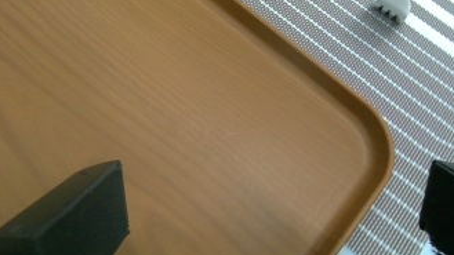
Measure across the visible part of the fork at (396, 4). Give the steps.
True size ~ 2.4 cm
Opposite edges: (374, 3), (410, 5)
Apparent size = sqrt((410 - 374)**2 + (5 - 3)**2) = 36 px
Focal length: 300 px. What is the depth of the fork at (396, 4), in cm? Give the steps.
Distance = focal length * true size / apparent size = 300 * 2.4 / 36 = 20.0 cm
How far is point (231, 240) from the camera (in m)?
0.141
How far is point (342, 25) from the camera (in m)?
0.196
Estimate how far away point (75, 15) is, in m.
0.171
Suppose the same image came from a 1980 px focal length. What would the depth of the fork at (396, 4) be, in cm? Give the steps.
Distance = focal length * true size / apparent size = 1980 * 2.4 / 36 = 132.0 cm
